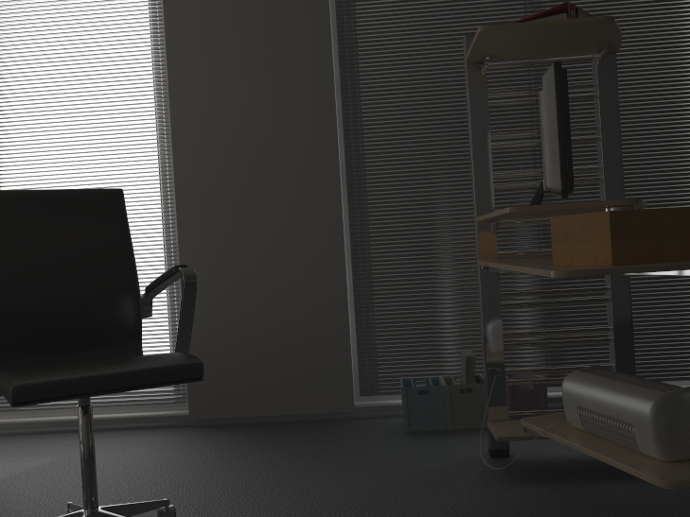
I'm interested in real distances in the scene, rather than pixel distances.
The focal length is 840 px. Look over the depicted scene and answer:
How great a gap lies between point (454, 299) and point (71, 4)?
93.9 inches

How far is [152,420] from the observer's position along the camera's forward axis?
4.04m

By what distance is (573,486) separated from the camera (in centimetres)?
271

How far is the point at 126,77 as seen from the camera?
4.12 meters

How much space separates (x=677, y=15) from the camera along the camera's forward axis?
3983 millimetres

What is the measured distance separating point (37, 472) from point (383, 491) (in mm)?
1442

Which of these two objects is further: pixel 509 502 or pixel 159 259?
pixel 159 259

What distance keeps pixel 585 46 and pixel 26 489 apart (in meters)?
2.56

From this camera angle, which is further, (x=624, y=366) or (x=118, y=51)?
(x=118, y=51)

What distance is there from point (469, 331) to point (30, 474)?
80.7 inches

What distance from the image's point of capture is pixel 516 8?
4.01m

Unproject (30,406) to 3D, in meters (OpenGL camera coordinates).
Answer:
(-1.59, -0.75, -4.21)

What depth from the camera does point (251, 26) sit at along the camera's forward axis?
13.1ft

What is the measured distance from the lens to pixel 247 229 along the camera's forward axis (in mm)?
4009

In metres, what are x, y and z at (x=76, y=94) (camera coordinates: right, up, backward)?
(-1.37, 0.83, -4.23)

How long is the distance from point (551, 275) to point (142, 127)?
116 inches

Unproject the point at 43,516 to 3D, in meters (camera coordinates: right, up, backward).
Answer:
(-0.98, -0.84, -2.69)

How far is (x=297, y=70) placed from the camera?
3.99 meters

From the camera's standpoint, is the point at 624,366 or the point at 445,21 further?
the point at 445,21

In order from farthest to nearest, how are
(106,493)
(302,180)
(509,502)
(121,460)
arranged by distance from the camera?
(302,180) > (121,460) > (106,493) > (509,502)

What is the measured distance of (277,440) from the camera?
3.60 metres

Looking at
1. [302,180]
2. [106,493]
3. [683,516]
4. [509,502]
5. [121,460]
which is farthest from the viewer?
[302,180]

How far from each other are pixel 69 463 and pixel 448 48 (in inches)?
99.7
